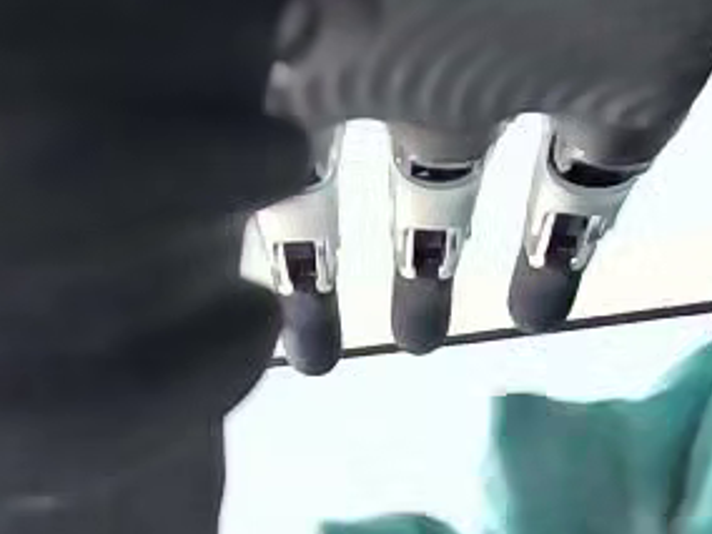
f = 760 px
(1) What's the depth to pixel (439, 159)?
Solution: ~13.2cm
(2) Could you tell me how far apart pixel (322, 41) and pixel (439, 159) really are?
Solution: ~6.5cm
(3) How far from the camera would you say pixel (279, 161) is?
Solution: ~6.6cm
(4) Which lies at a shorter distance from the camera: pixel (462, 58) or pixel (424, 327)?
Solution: pixel (462, 58)
